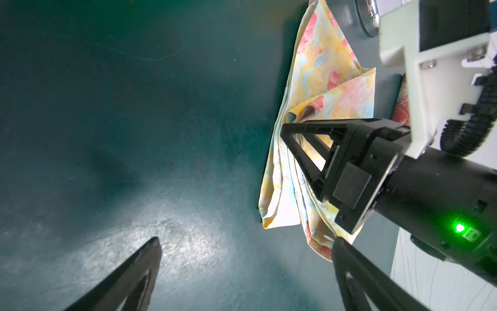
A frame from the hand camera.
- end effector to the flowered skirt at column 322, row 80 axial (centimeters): 16.9
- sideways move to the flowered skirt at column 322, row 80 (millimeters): right: 95
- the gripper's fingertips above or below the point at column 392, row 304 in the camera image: above
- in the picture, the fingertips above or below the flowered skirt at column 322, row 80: below
